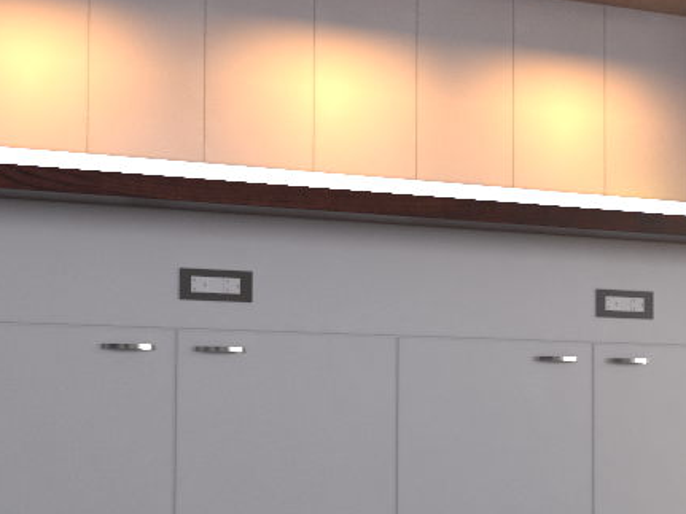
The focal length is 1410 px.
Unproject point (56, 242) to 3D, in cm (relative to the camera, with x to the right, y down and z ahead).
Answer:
(-59, -3, 290)

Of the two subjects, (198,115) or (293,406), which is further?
(198,115)

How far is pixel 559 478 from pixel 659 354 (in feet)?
1.36

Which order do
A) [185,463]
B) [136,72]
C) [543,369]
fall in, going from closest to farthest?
[185,463]
[543,369]
[136,72]

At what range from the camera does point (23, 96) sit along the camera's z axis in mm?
5596

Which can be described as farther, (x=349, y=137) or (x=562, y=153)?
(x=562, y=153)

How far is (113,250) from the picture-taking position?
295 cm

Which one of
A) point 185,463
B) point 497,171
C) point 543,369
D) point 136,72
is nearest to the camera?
point 185,463

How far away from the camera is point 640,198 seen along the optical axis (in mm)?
6678

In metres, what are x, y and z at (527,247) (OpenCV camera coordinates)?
(0.43, -0.02, 3.33)

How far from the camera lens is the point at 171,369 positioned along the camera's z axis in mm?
2966

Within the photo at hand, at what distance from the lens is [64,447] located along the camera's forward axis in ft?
9.39

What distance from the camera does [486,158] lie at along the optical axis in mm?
6379

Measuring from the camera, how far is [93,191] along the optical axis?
2824mm

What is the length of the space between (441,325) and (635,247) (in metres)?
0.57

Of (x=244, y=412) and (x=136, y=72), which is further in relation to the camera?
(x=136, y=72)

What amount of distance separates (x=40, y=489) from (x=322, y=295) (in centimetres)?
75

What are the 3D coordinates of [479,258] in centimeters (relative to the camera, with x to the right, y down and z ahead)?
(32, 0, 328)

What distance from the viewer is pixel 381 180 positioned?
245 inches

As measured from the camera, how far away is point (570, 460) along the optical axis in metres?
3.32

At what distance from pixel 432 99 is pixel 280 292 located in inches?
132

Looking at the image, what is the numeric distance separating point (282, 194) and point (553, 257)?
743 mm

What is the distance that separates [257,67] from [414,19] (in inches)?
30.9
